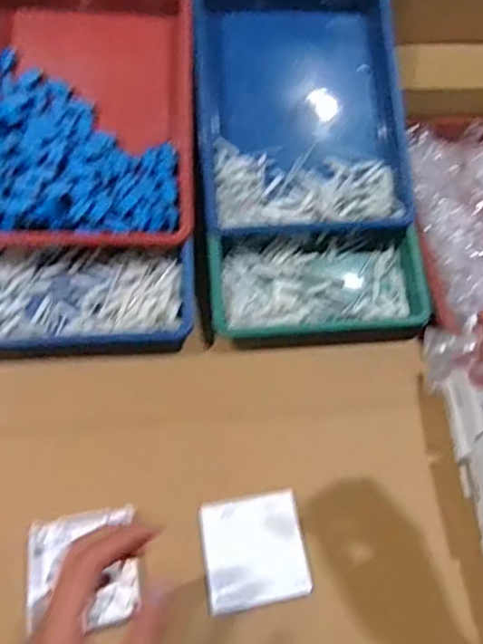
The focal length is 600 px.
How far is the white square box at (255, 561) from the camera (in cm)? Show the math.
Edge pixels: (243, 498), (263, 606)
Physical size: about 9.8 cm
Size in the image = sqrt((263 - 243)^2 + (606 - 498)^2) = 110 px
Distance = focal length * physical size / size in the image = 600 * 9.8 / 110 = 53.5 cm
